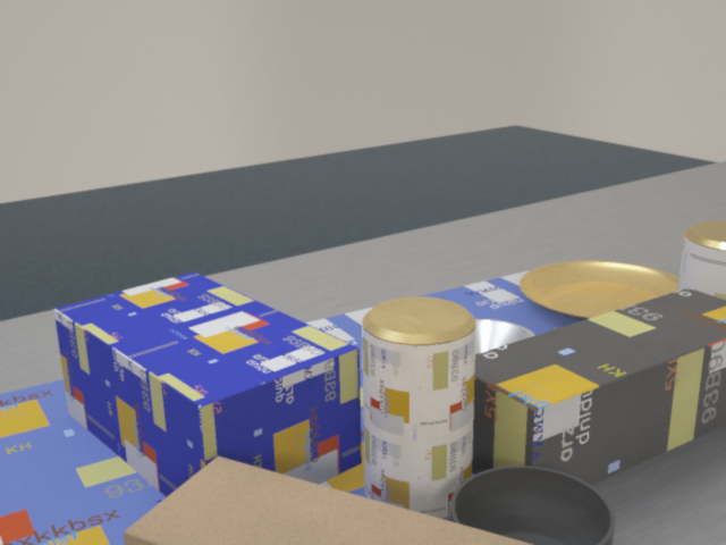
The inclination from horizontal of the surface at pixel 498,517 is 62°.
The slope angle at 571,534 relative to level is 57°.
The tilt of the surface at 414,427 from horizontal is 90°.
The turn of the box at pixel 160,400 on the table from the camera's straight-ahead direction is 41°.
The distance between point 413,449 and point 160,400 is 15 centimetres.
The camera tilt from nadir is 71°.
